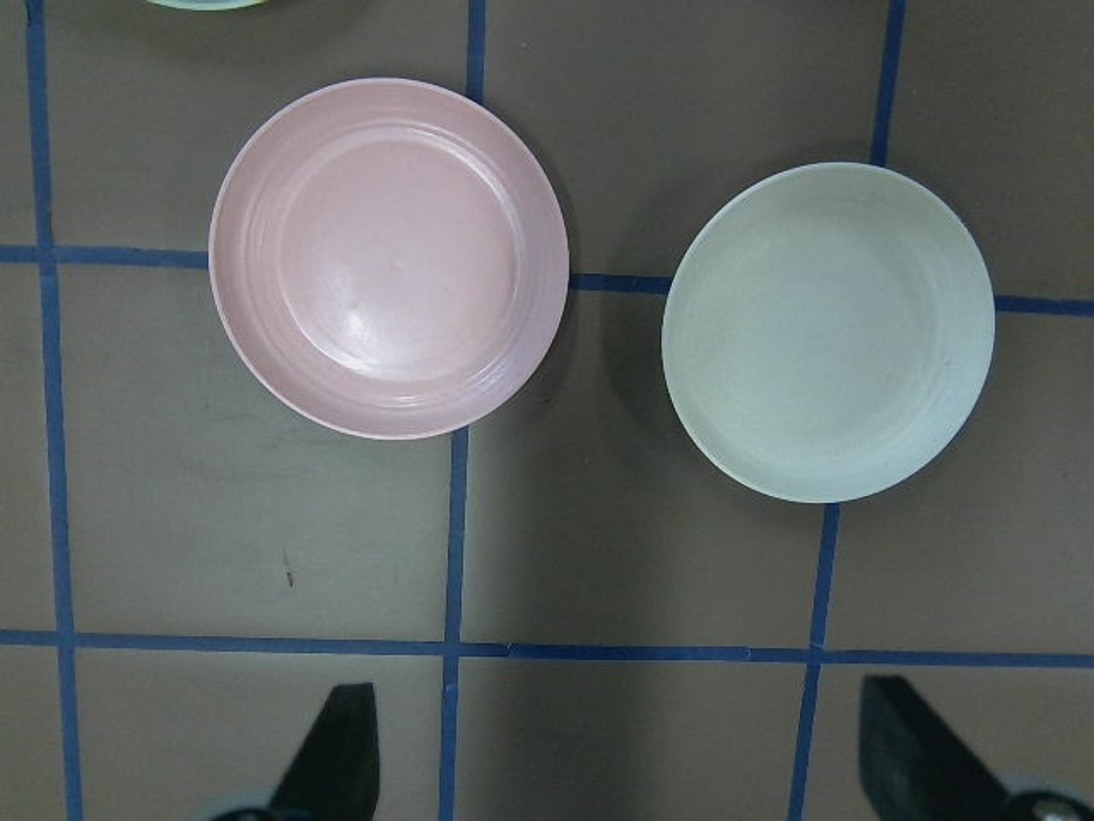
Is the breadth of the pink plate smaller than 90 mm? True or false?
false
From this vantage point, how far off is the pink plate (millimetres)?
Maybe 471 mm.
